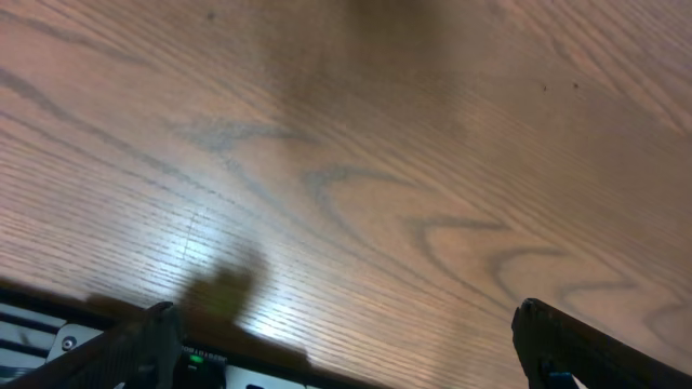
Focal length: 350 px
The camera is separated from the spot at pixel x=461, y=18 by 13 inches.
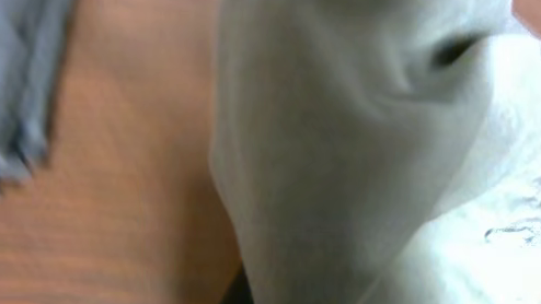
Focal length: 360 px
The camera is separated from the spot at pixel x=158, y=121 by 8 inches.
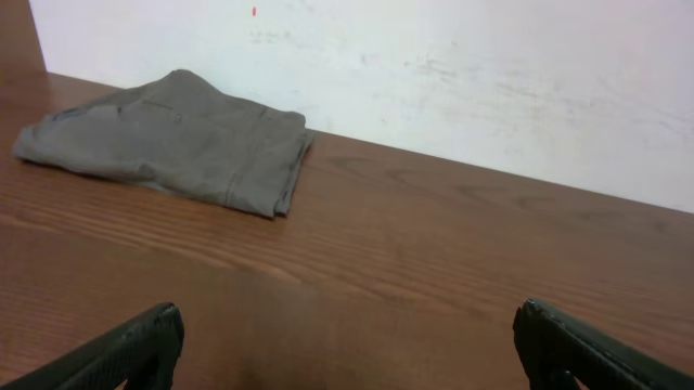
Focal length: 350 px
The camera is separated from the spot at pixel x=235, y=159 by 16 inches.
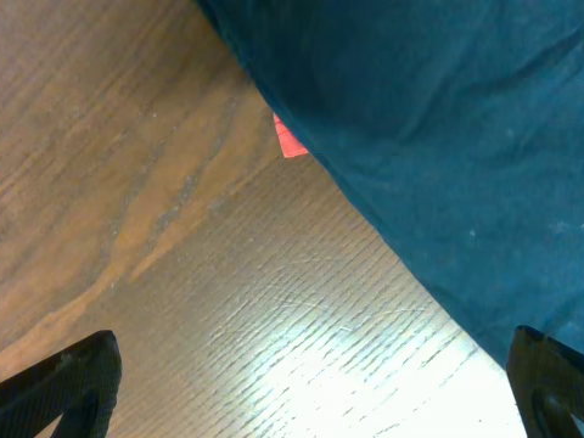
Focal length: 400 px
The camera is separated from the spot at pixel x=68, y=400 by 3 inches.
